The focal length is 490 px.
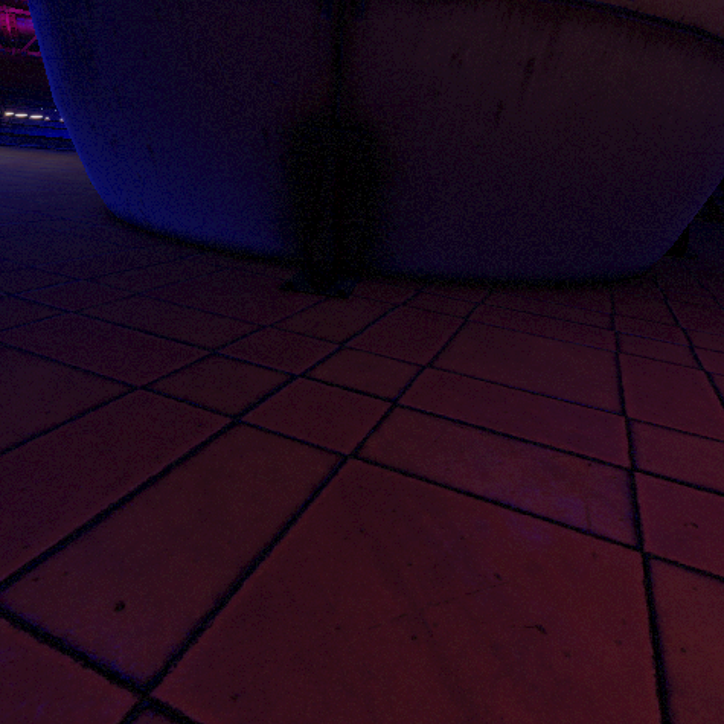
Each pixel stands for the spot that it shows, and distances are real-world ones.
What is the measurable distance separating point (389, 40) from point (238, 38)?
0.93m

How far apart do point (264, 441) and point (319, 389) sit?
0.45m

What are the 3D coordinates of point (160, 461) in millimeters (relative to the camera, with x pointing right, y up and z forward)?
(-610, -307, 1455)

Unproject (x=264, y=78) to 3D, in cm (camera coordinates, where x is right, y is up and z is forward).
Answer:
(-61, 175, 327)

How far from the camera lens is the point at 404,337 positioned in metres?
2.68

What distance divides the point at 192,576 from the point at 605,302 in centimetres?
374

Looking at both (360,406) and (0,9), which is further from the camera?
(0,9)

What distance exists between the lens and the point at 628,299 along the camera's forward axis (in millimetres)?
4048

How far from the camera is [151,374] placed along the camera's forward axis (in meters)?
1.98

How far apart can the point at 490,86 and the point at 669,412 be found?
7.31 feet

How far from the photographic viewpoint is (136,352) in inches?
84.9

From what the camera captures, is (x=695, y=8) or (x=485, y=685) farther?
(x=695, y=8)

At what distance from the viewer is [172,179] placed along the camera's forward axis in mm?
3944

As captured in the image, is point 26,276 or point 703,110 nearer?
point 26,276

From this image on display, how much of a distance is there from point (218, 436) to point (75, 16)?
3799 millimetres

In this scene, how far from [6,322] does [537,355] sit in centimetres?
263

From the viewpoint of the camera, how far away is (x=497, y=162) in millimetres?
3404

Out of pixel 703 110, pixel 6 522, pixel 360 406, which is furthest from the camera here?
pixel 703 110

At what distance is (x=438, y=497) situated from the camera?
4.66ft

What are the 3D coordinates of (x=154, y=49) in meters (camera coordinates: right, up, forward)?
(-1.37, 2.03, 3.46)

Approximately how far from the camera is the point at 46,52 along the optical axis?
14.5 ft

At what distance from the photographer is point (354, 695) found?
2.78ft

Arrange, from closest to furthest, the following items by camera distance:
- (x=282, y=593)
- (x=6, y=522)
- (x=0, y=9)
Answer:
(x=282, y=593)
(x=6, y=522)
(x=0, y=9)
